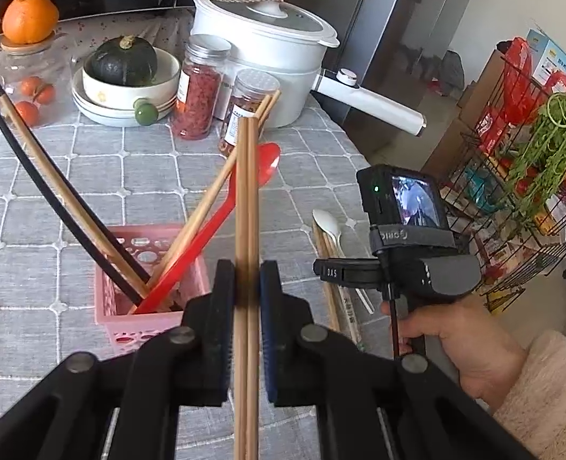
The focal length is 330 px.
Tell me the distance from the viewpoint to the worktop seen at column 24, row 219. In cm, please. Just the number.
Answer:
27.7
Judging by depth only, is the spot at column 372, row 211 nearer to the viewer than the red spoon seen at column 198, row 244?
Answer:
No.
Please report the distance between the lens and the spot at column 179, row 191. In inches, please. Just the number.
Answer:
15.1
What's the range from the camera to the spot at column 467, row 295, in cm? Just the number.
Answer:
23.0
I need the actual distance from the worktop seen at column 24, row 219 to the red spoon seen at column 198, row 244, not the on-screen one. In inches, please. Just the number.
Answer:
9.0
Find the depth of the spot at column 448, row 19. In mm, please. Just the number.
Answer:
849
